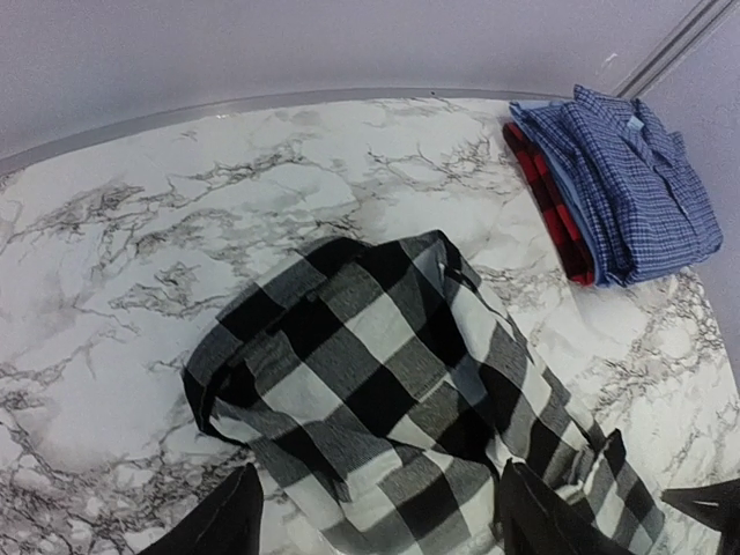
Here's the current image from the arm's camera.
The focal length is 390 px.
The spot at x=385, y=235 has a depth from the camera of 12.7 inches.
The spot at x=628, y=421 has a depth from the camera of 12.9 inches.
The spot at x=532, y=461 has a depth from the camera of 10.1 inches.
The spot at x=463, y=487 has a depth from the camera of 9.4 inches.
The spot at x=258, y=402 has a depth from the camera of 9.2 inches.
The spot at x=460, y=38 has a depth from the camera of 14.1 inches.
